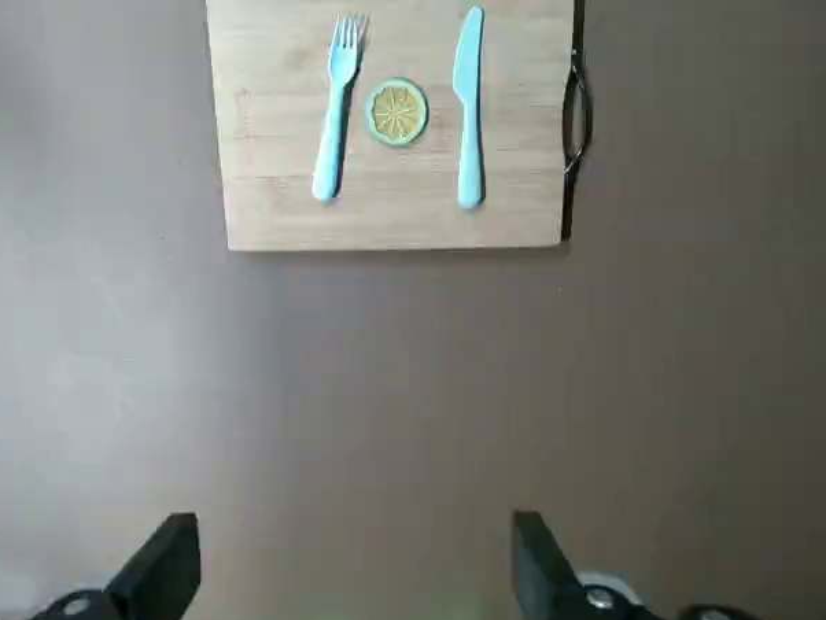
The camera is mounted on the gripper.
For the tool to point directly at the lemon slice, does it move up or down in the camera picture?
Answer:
up
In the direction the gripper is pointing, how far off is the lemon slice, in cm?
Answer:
36.4
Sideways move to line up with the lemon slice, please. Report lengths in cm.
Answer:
right by 1.5
